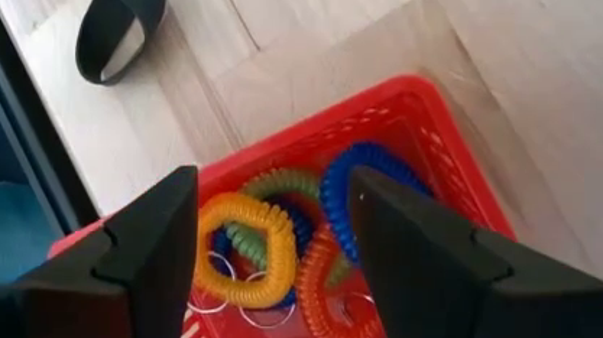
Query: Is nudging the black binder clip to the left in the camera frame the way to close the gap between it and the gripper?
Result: No
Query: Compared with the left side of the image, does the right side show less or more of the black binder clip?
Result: Less
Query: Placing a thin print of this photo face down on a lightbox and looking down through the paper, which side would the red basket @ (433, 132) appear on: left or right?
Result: Left
